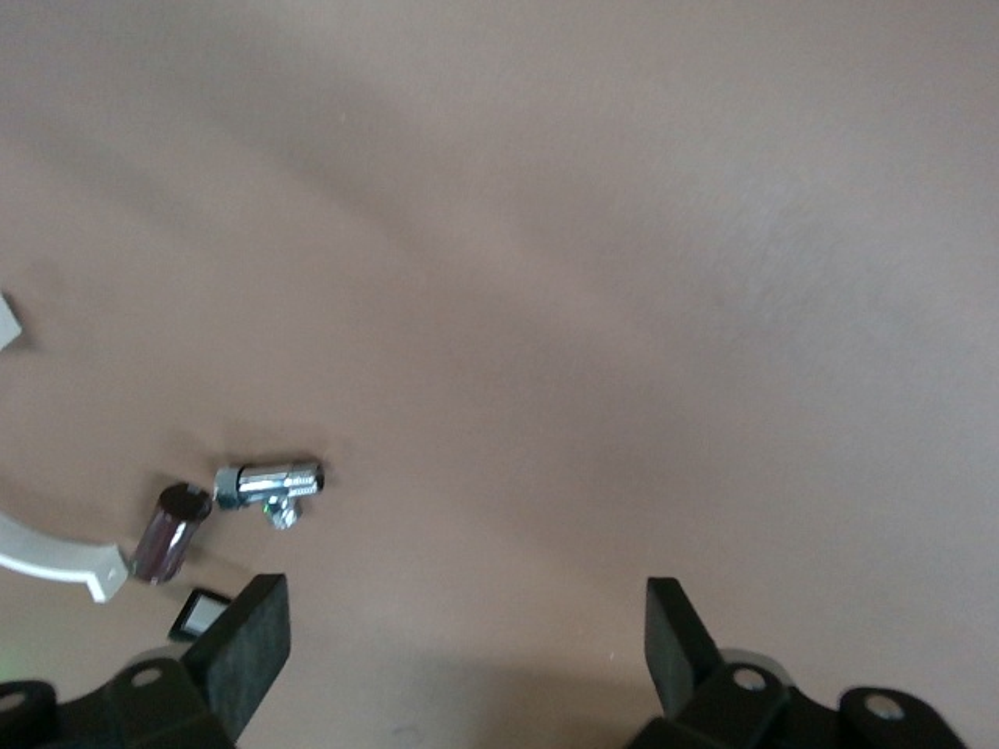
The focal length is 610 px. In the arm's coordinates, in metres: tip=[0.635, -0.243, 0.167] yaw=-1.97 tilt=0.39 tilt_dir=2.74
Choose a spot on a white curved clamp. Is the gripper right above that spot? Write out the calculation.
White curved clamp: pixel (28, 553)
Where the gripper would land: (482, 348)
Gap right in the image: about -0.284 m
Gap up in the image: about -0.129 m
Image right, in the arm's axes = (cos(yaw), sin(yaw)) = (cos(-1.97), sin(-1.97)) = (-0.389, -0.921)
Image up, in the arm's axes = (-sin(yaw), cos(yaw)) = (0.921, -0.389)
Move = gap right * image right + gap up * image up = -0.284 * (-0.389, -0.921) + (-0.129) * (0.921, -0.389) = (-0.008, 0.312) m
Goal = tip + move = (0.635, -0.243) + (-0.008, 0.312) = (0.627, 0.069) m
Length of the move = sqrt((-0.008)^2 + 0.312^2) = 0.312 m
Lined up (within 0.02 m)? 0.312 >= 0.02, so no
